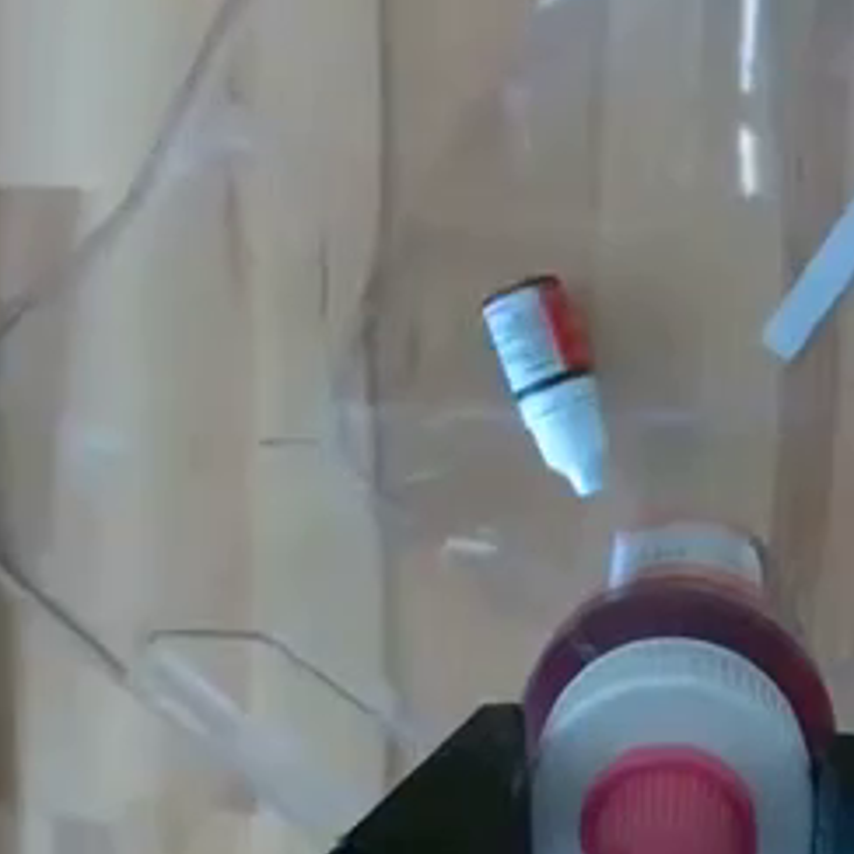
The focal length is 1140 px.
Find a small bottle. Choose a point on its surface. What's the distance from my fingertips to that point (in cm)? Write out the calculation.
Where the fingertips would meet: pixel (696, 770), depth ≈ 11.0 cm
Small bottle: pixel (530, 320), depth ≈ 24.4 cm
Forward = object depth - fingertip depth = 24.4 - 11.0 = 13.4 cm
Right of the fingertips ≈ -2.3 cm
Down from the fingertips ≈ -7.3 cm
Total distance = √(forward² + right² + down²) = √(13.4² + (-2.3)² + (-7.3)²) = 15.4 cm
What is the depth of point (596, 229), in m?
0.261
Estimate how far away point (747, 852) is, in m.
0.098
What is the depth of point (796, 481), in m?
0.260
